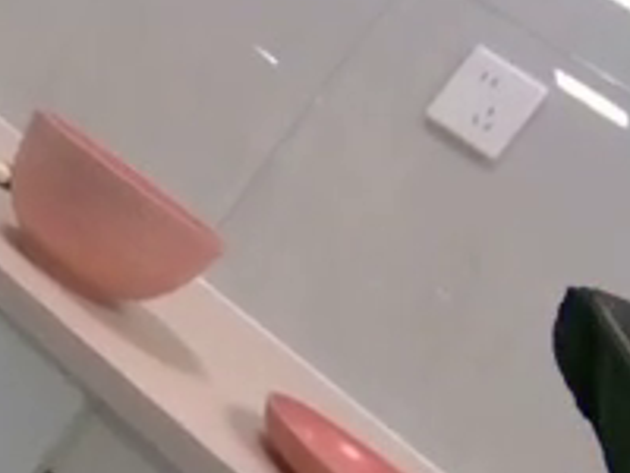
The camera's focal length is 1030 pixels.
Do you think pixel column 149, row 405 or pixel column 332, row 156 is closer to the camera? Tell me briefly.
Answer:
Pixel column 149, row 405.
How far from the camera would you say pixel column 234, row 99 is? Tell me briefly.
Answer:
Around 116.0 centimetres.
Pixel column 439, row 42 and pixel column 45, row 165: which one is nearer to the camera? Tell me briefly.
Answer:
pixel column 45, row 165
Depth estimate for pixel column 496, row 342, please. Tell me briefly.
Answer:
I'd estimate 107.0 centimetres.
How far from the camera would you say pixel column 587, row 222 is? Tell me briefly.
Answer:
It's roughly 107.2 centimetres from the lens.
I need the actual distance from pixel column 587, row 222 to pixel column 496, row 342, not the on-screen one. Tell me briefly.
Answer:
Roughly 14.2 centimetres.
